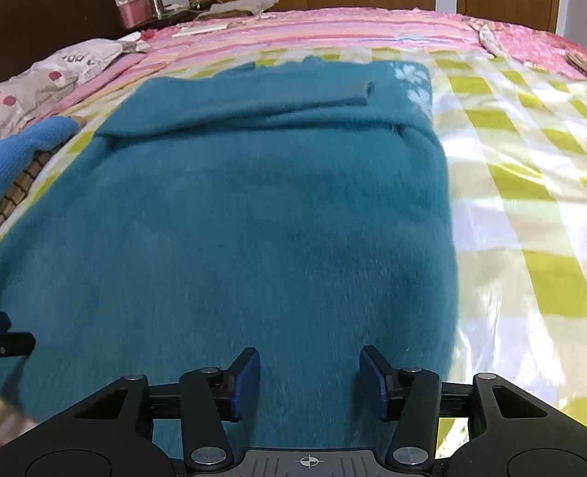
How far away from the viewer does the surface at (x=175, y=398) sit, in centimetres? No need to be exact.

8 cm

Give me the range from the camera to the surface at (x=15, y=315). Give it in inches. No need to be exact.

8 in

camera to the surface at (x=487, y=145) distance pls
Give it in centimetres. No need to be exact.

29 cm

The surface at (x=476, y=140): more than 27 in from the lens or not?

no

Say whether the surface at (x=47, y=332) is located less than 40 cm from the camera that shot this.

yes

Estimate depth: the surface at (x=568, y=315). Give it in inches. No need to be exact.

7 in

